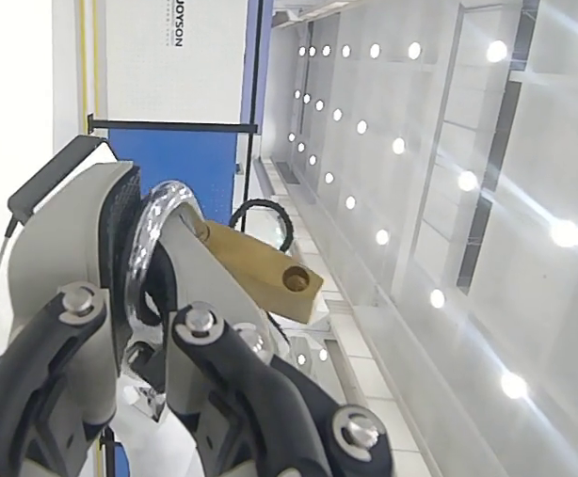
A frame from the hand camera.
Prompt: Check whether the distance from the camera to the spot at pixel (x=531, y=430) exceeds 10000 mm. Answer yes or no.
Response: No

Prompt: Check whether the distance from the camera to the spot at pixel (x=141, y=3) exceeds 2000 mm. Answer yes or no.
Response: Yes

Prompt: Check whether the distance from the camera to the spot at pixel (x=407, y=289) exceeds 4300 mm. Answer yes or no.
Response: Yes

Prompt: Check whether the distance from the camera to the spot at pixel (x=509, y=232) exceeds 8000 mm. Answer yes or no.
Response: No

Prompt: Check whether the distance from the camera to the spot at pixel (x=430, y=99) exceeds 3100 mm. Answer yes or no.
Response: Yes

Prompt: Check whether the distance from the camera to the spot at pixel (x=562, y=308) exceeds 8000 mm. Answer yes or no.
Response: No

